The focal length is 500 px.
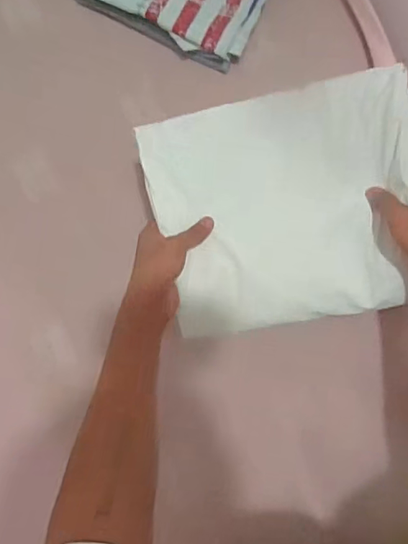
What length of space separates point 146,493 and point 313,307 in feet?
0.816

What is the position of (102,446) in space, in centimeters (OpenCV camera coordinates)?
(-7.9, 13.6, 41.6)

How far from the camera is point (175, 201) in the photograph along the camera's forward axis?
1.782 ft

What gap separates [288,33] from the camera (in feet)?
2.276

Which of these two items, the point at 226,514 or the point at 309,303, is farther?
the point at 226,514

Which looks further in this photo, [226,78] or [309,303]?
[226,78]

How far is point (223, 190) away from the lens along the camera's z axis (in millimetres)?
544

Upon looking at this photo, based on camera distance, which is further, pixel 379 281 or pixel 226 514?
pixel 226 514

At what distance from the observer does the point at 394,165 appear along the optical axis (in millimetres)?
482

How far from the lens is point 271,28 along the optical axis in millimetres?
685

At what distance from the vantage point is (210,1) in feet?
2.052

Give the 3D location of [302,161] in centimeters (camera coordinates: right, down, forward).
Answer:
(10.7, -12.1, 52.7)

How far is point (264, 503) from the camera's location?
66.5 centimetres

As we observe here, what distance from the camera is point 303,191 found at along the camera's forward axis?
1.744 feet

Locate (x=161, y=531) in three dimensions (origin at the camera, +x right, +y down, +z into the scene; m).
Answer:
(-0.050, 0.319, 0.651)

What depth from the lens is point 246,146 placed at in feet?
1.757

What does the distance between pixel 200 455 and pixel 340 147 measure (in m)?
0.430

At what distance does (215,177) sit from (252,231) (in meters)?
0.073

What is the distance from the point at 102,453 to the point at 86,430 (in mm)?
26

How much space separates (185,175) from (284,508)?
444 millimetres

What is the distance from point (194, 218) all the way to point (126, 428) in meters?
0.225
